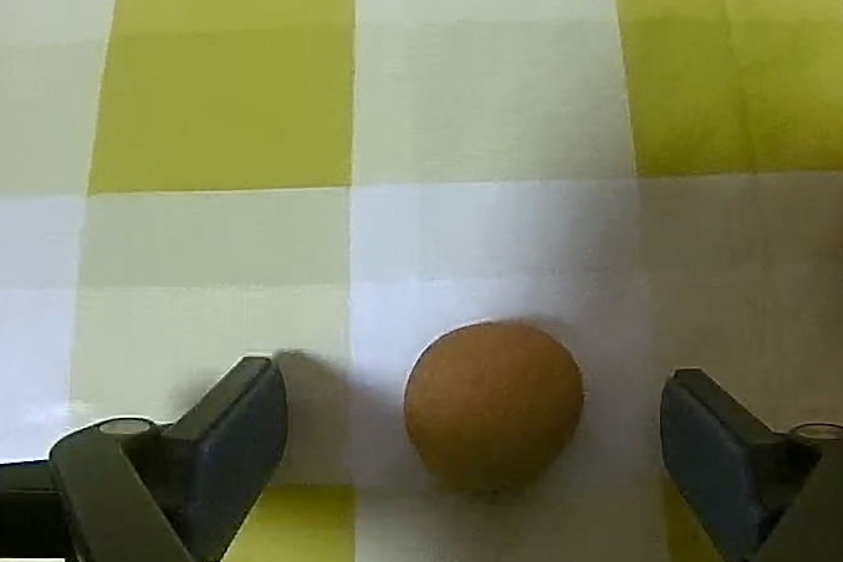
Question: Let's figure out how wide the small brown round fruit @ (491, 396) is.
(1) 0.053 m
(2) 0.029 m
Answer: (2)

